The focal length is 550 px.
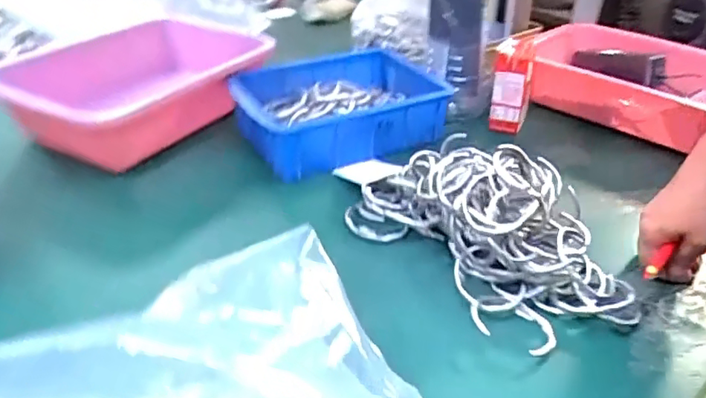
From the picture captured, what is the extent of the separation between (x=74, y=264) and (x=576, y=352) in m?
0.448

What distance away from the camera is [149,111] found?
0.612 meters

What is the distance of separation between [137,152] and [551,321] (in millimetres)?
458

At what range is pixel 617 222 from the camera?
59.4cm

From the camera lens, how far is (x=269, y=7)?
1.093 metres

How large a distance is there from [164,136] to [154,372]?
15.11 inches

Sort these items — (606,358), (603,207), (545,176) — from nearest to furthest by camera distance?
(606,358) → (545,176) → (603,207)

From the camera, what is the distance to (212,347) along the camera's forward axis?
30.5 centimetres

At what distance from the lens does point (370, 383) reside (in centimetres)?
30.5

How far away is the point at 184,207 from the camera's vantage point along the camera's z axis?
589 mm

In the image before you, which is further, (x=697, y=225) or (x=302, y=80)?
(x=302, y=80)

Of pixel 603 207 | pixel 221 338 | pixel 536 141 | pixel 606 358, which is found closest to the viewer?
pixel 221 338

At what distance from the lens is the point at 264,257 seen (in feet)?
1.129

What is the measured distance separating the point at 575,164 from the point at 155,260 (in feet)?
1.602

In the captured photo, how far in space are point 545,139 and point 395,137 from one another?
0.219 metres

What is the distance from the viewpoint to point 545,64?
70.5 centimetres

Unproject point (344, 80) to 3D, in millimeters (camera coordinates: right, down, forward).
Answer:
(-11, -161, 752)

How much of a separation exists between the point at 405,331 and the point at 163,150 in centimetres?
36.0

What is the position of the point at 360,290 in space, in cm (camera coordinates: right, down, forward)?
(0.7, 7.7, 47.3)

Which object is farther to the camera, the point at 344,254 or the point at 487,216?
the point at 344,254

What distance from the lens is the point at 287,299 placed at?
322 mm

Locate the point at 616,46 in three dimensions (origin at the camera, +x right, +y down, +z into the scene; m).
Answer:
(0.403, -0.233, 0.811)

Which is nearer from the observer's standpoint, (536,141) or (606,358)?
(606,358)
